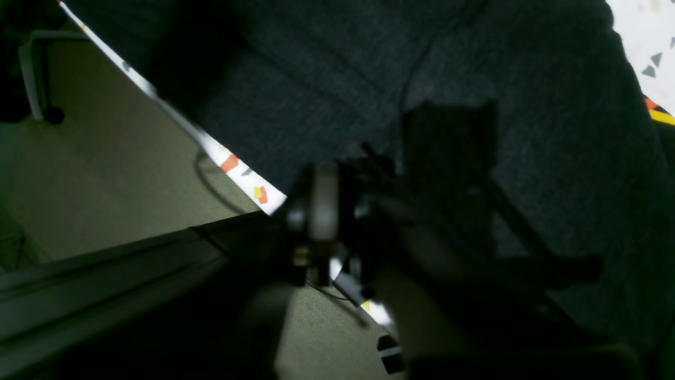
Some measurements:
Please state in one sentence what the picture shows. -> The picture shows a dark piece of fabric spread over a white patterned surface, with blurred dark gripper parts in the foreground and a floor visible below.
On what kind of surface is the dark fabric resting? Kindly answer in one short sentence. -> It rests on a raised, white patterned surface, such as a covered table.
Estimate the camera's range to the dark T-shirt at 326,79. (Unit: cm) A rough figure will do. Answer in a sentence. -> The dark T-shirt at 326,79 sits about 19 centimeters away.
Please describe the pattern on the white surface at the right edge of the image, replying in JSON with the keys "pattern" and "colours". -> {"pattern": "scattered angular shapes", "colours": ["grey", "orange", "yellow"]}
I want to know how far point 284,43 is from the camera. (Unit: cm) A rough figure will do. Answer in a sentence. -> That's 19 centimeters.
